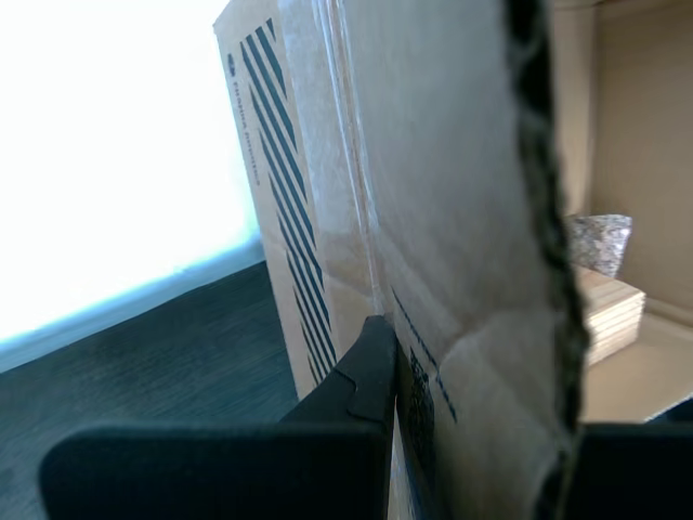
How distant is the spot at pixel (x=88, y=459) from the spot at pixel (x=68, y=463), in millimeters?

2 mm

Estimate the camera's range to the spot at pixel (x=88, y=459). Use millimeters.

34 mm

How far is the spot at pixel (x=68, y=463) from me, looking through this camera, in millimeters?

34 mm

How far off is the spot at pixel (x=357, y=489) from the spot at pixel (x=144, y=451), in millimeters?

18 mm

